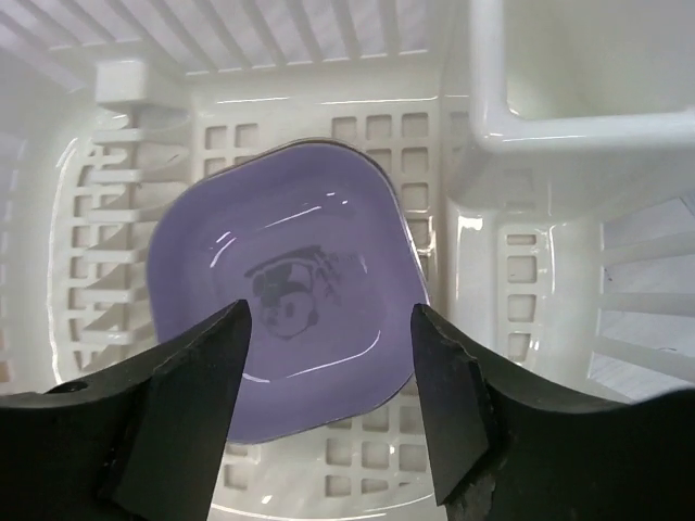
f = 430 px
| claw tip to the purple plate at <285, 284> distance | 11 cm |
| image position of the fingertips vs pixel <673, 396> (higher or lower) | higher |
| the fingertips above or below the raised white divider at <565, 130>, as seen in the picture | below |
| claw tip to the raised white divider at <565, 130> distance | 10 cm |
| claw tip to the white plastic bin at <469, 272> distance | 10 cm |
